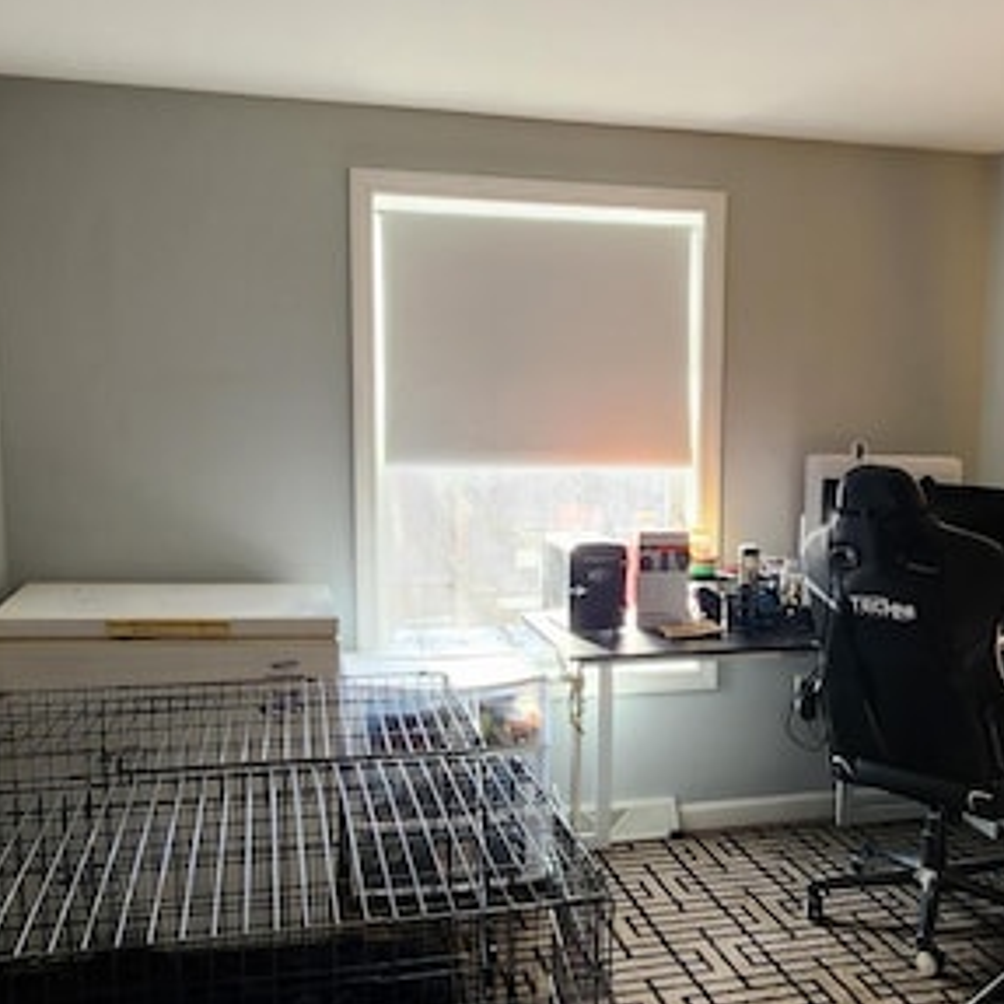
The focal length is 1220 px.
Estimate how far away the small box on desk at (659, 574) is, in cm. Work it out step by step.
Endpoints: (663, 531), (662, 630)
True size ≈ 30.0 cm
Apparent size = sqrt((663 - 662)^2 + (630 - 531)^2) = 99 px
Distance = focal length * true size / apparent size = 1220 * 30.0 / 99 = 369.7 cm
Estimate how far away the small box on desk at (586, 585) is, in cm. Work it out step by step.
Endpoints: (595, 538), (595, 644)
True size ≈ 31.4 cm
Apparent size = 644 - 538 = 106 px
Distance = focal length * true size / apparent size = 1220 * 31.4 / 106 = 361.4 cm
